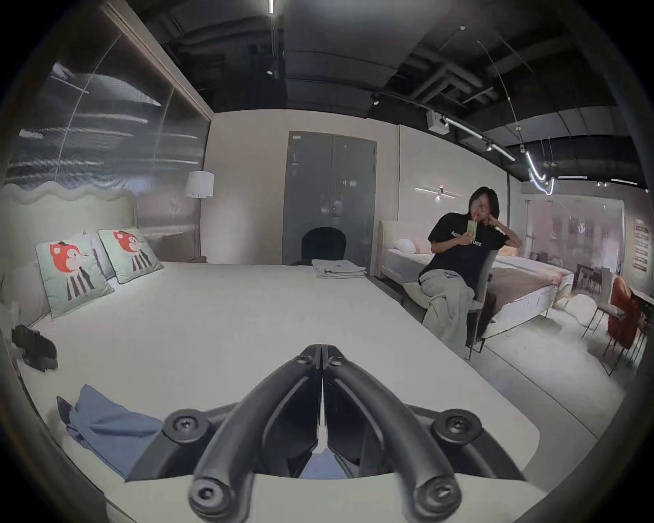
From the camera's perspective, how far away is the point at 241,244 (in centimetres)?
282.1

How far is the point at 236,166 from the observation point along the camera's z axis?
2.589m

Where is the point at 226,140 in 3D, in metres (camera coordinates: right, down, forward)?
(-1.639, -1.987, 2.468)

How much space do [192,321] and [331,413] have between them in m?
0.632

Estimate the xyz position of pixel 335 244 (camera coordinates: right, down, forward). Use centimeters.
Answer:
(9.4, -19.9, 208.4)

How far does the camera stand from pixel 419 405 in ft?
0.920

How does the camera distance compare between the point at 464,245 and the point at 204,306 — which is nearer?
the point at 204,306

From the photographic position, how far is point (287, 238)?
9.665 ft

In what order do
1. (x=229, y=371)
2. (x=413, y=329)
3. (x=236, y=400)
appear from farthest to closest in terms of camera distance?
1. (x=413, y=329)
2. (x=229, y=371)
3. (x=236, y=400)

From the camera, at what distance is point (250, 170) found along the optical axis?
2.639 metres

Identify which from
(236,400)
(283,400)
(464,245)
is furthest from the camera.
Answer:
(464,245)

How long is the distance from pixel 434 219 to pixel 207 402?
387.3 centimetres

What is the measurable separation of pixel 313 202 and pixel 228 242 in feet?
4.844

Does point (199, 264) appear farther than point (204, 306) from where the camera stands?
Yes

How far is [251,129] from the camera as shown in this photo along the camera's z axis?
2.502 meters

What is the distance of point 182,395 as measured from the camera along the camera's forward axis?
243 mm

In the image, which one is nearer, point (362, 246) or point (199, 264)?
point (199, 264)

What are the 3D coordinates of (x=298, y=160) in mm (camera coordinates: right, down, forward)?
(-444, -1590, 2735)

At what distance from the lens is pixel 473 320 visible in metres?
1.019

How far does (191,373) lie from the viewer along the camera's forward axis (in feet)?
1.013

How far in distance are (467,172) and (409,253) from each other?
2628 mm

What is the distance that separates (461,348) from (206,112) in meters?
4.042

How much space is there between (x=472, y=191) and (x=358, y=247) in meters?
2.914
